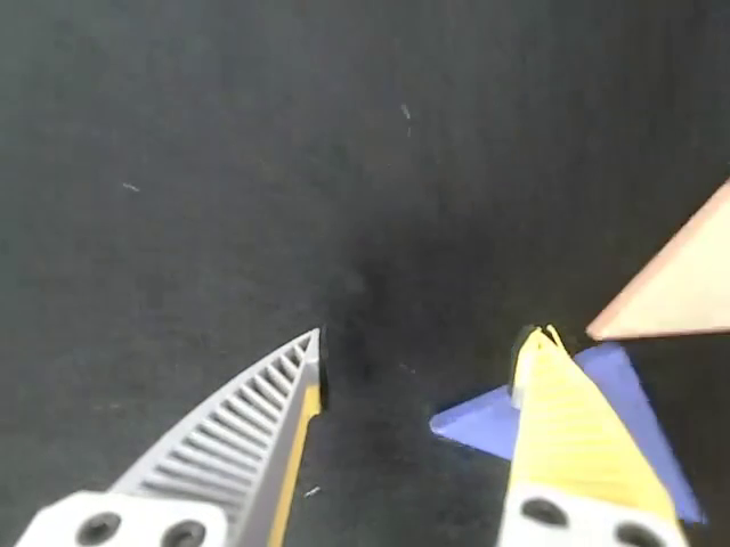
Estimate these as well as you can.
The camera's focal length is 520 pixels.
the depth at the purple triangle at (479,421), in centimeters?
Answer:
12.3
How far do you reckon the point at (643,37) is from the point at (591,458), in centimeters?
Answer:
8.5
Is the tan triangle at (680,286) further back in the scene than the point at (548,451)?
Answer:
yes
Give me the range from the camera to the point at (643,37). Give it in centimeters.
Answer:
10.8
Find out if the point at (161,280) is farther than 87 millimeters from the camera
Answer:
yes
